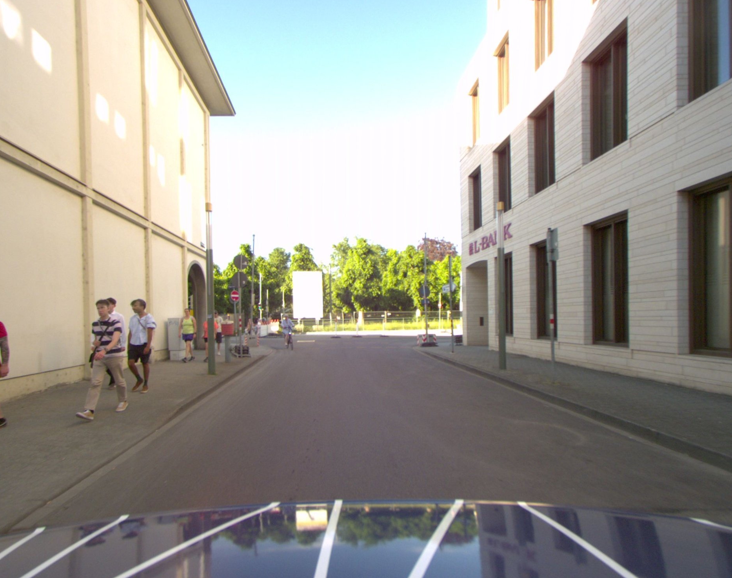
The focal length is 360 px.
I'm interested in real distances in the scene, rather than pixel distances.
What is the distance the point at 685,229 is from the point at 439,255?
6305 centimetres

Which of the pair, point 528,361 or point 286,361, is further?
point 286,361

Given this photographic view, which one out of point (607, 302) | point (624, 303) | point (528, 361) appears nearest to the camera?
point (624, 303)

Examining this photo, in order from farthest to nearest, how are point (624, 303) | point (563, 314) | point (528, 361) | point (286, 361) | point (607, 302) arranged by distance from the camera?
point (286, 361)
point (528, 361)
point (563, 314)
point (607, 302)
point (624, 303)

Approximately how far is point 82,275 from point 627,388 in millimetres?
11936

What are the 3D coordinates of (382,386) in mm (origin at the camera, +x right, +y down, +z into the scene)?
(369, 2395, 8553)

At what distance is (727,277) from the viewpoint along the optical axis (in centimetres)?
682

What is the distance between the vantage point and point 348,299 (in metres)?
49.1

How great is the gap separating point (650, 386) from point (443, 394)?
4035 millimetres

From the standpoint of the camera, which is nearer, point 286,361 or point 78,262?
point 78,262

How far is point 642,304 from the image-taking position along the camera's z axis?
25.6 ft

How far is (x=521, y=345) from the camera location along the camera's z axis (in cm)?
1224

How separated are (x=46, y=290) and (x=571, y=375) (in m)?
12.1

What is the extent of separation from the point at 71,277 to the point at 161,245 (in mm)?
4400

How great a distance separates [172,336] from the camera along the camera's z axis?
1115 centimetres

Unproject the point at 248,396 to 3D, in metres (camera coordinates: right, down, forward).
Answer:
(-2.59, 2.35, 7.44)

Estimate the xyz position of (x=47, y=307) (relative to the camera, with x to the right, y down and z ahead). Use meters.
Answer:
(-6.18, 0.36, 6.41)

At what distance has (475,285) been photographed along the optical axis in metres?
17.1

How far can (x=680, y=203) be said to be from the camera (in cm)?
715

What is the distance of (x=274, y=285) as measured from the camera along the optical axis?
160 ft

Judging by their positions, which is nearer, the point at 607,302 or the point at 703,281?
the point at 703,281

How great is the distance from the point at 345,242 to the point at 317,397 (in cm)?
6689

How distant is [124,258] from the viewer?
9.16 m
